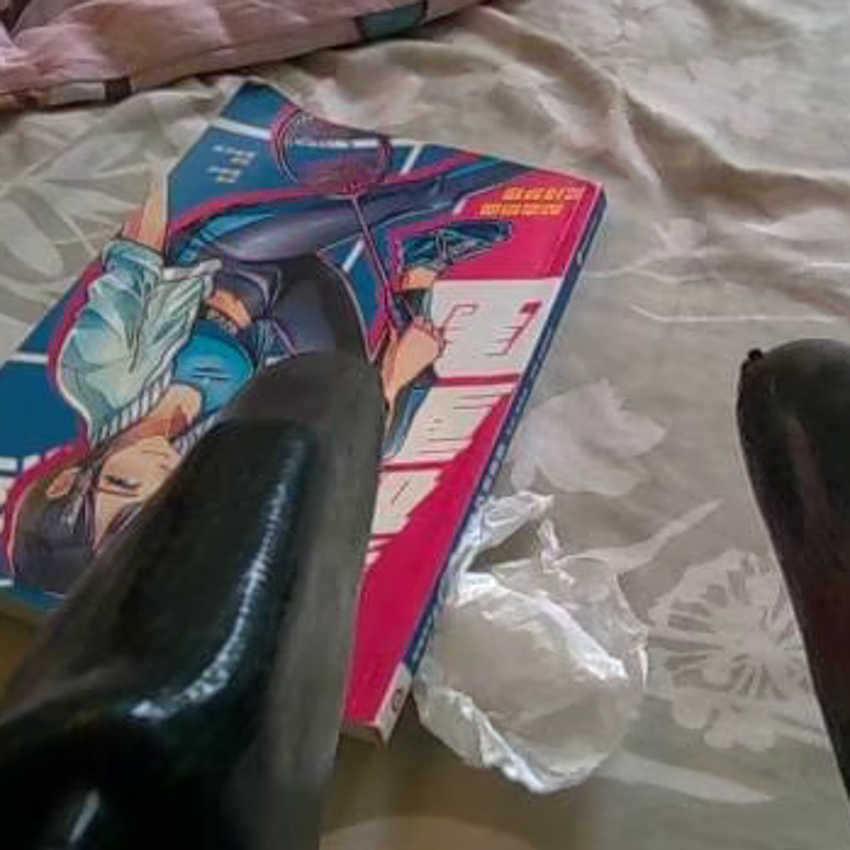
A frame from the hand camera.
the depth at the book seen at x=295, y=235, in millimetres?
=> 340
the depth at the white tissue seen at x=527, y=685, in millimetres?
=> 246
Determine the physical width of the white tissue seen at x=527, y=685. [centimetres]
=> 5.5
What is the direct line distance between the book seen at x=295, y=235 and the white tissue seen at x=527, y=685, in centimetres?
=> 17.4
